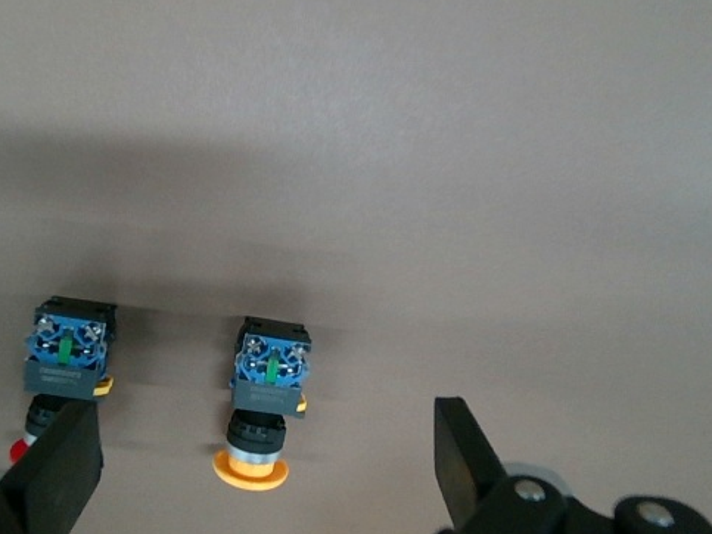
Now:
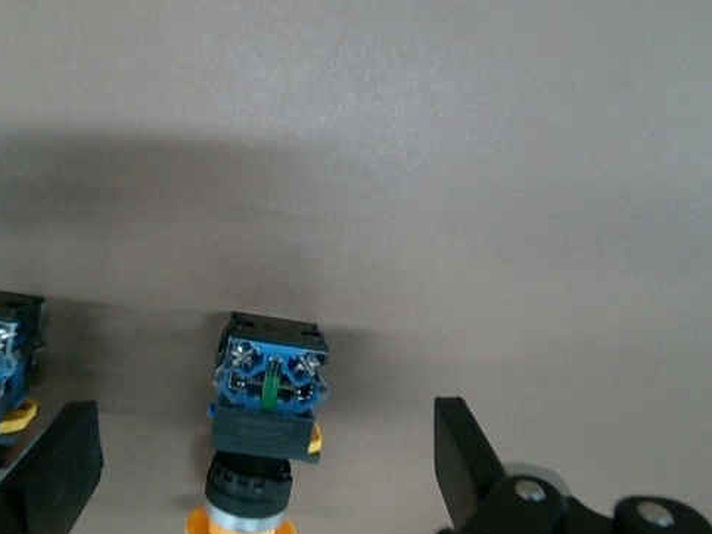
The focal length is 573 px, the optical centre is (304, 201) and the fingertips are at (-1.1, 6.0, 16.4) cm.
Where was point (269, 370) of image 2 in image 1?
[272, 355]
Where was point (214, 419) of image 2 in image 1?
[234, 388]
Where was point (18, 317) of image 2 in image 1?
[106, 319]
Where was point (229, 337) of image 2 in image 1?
[245, 333]
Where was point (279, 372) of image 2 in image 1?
[278, 357]
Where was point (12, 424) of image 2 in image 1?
[101, 389]
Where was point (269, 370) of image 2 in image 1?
[271, 356]
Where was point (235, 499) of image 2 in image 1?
[247, 441]
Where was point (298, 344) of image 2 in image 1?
[291, 338]
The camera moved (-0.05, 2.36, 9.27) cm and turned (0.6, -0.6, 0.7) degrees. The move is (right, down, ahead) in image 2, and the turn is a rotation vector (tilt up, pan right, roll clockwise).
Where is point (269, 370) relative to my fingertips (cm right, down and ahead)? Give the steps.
In image 1: (272, 355)
Lens distortion: small
With the camera's turn undone = (272, 355) rotated by (-0.6, 0.6, -0.7) degrees = (280, 362)
Shift in x = 280 - 269 = 11 px
Pixels from centre = 280 - 304 = -24 px
Depth = (focal length * move right - pixels from centre * move ahead) / shift = (573 * (-0.05) - (-24) * 9.27) / 11 = (-28.65 - (-222.48)) / 11 = 193.83 / 11 = 17.6 cm
Right of the camera = (x - centre x) * depth / focal length = (269 - 304) * 17.6 / 573 = -1.1 cm
Down from the camera = (y - centre y) * depth / focal length = (370 - 201) * 17.6 / 573 = 5.2 cm
From the fingertips = (right, down, depth) - fingertips = (-1.1, 5.2, 17.6) - (-1.1, 6.0, 16.4) = (0.0, -0.8, 1.2) cm
Between the fingers? maybe
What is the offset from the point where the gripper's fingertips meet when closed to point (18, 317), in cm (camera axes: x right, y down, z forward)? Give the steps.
In image 1: (106, 319)
Lens distortion: small
With the camera's turn undone = (106, 319) rotated by (-0.6, 0.6, -0.7) degrees = (114, 327)
Shift in x = 114 - 18 = 96 px
Pixels from centre = 114 - 304 = -190 px
Depth = (focal length * move right - pixels from centre * move ahead) / shift = (573 * (-0.05) - (-190) * 9.27) / 96 = (-28.65 - (-1761.3)) / 96 = 1732.65 / 96 = 18.0 cm
Right of the camera = (x - centre x) * depth / focal length = (18 - 304) * 18.0 / 573 = -9.0 cm
Down from the camera = (y - centre y) * depth / focal length = (317 - 201) * 18.0 / 573 = 3.6 cm
From the fingertips = (right, down, depth) - fingertips = (-9.0, 3.6, 18.0) - (-1.1, 6.0, 16.4) = (-7.9, -2.4, 1.6) cm
Between the fingers? no
